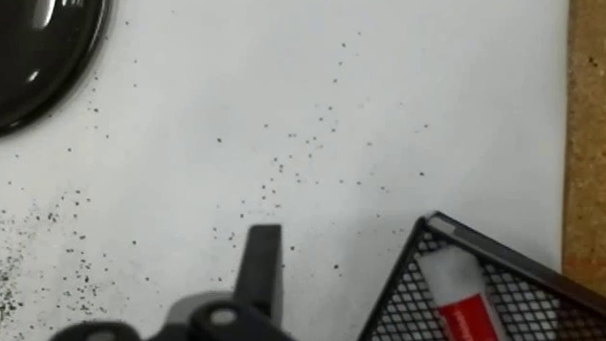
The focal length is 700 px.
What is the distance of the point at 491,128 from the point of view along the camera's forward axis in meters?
0.236

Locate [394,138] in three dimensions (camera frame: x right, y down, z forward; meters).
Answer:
(0.032, -0.011, 0.244)

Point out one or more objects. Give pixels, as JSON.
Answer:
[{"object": "small black mesh box", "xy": [531, 270]}]

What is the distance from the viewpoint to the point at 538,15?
232 millimetres

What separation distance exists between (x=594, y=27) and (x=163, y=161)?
161mm

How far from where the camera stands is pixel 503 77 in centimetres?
23.5

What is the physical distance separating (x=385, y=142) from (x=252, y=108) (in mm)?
51

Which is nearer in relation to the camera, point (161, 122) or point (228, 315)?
point (228, 315)

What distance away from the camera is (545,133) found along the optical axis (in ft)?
0.759

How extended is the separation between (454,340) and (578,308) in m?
0.039

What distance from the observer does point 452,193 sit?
0.782 ft

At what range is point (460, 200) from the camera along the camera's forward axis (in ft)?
0.779

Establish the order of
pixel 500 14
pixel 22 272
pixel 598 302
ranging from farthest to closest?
pixel 22 272 → pixel 500 14 → pixel 598 302

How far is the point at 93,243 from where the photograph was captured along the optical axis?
27.2 centimetres

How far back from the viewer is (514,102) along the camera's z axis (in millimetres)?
234

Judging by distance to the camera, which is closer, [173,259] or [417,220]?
[417,220]

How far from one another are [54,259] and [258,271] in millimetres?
167

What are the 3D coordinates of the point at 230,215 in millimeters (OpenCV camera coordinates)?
(-26, 16, 259)
